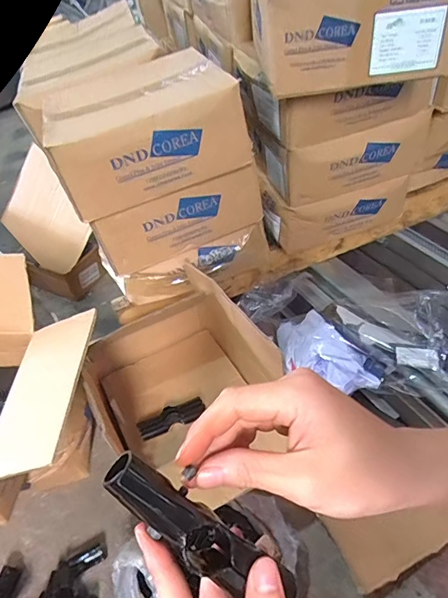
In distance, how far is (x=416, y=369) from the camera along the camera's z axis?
0.812 metres

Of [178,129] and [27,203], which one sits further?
[27,203]

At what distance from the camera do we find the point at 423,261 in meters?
1.088

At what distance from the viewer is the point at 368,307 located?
0.917 meters

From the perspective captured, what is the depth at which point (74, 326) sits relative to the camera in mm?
711

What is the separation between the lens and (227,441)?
269 millimetres

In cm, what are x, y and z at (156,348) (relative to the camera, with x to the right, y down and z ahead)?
(-15.6, 11.3, 101.0)

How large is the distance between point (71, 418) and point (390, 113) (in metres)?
0.801

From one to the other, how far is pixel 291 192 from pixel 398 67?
284 millimetres

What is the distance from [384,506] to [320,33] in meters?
0.627

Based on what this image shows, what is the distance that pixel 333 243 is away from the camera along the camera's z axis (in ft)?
3.429

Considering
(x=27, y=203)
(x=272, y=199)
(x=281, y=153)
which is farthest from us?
(x=27, y=203)

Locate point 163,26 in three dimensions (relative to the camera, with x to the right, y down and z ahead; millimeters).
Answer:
(-177, -801, 1295)

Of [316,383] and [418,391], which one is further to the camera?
[418,391]

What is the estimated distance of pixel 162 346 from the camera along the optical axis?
1.011 metres

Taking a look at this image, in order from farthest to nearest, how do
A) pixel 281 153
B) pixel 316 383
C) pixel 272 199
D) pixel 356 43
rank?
pixel 272 199 > pixel 281 153 > pixel 356 43 > pixel 316 383

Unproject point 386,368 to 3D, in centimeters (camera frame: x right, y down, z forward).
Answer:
(30.6, 13.0, 83.0)

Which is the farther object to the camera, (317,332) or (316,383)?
(317,332)

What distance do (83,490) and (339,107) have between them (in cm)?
82.2

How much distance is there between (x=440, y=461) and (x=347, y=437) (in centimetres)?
6.2

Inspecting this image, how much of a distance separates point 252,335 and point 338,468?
49.4cm

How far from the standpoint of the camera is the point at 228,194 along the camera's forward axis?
792 millimetres

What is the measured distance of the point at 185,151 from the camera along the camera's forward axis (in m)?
0.698
